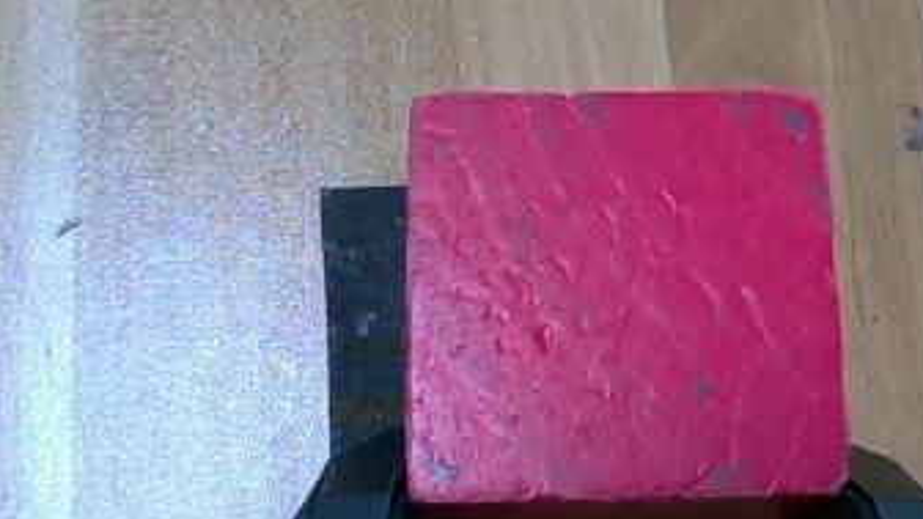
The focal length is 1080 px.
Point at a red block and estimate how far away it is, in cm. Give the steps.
Pixel: (627, 374)
Edge pixels: (411, 318), (840, 314)
Apparent size = √((840 − 411)² + (318 − 314)²) = 429 px
Actual size ≈ 3.9 cm
Depth = focal length × actual size ÷ apparent size = 1080 × 3.9 ÷ 429 = 9.8 cm
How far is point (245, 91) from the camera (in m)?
0.145
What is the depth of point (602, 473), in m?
0.095
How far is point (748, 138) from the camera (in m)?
0.102
